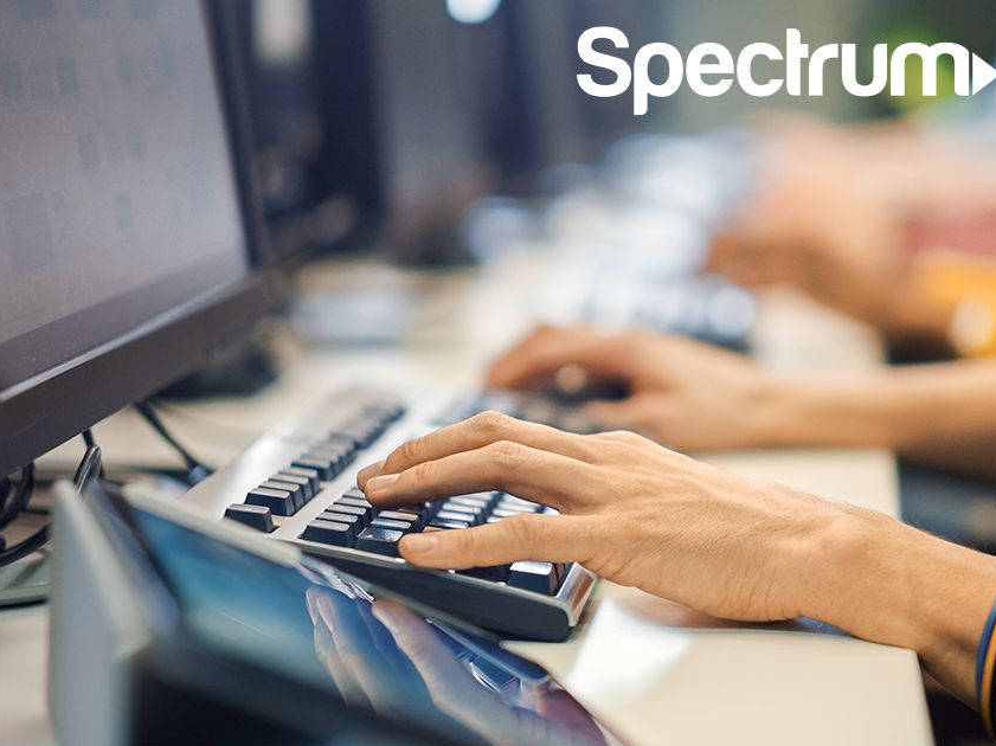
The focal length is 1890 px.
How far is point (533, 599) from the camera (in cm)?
71.7
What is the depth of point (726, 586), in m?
0.737
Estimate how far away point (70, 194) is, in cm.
78.2
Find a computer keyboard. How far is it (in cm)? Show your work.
Pixel: (368, 533)
Opposite edges: (248, 449), (593, 581)
Size in the image = √((593 − 248)² + (581 − 449)²) = 369 px
Physical size ≈ 14.5 cm
Depth = focal length × physical size / size in the image = 1890 × 14.5 / 369 = 74.3 cm
